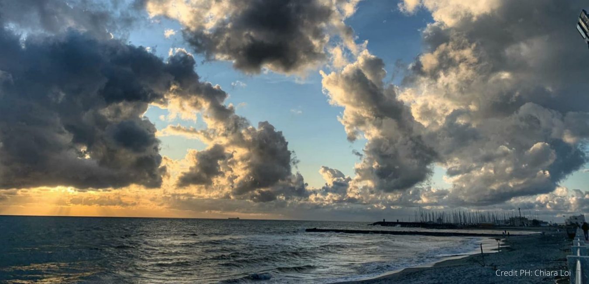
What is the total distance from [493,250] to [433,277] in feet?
122

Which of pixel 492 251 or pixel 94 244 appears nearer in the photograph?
pixel 492 251

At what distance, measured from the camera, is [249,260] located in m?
48.0

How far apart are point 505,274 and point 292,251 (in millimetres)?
41294

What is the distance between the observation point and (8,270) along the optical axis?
40.6m

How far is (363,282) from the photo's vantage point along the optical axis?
93.7 feet

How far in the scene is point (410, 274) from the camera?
3109 cm

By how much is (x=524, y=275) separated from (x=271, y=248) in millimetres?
51314

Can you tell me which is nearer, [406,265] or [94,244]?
[406,265]

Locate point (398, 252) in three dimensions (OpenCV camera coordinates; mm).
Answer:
(18305, 19379, 59188)

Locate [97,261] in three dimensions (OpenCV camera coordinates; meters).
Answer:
(-28.94, 17.47, 49.44)

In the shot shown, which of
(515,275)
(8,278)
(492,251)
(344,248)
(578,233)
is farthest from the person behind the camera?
(344,248)

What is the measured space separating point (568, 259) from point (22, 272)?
169 ft

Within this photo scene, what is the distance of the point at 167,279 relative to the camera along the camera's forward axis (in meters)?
35.1

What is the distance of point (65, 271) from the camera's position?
40.4 metres

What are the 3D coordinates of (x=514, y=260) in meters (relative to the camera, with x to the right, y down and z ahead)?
(22.14, 11.94, 33.91)

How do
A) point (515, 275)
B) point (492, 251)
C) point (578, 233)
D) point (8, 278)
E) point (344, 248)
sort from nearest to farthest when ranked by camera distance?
point (515, 275), point (578, 233), point (8, 278), point (492, 251), point (344, 248)

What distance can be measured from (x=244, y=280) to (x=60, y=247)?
53.7m

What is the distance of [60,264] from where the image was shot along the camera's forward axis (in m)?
46.2

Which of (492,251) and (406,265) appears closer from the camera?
(406,265)

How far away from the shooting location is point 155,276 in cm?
3725

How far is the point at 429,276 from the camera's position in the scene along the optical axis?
28.0 m

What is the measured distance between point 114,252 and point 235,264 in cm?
2926
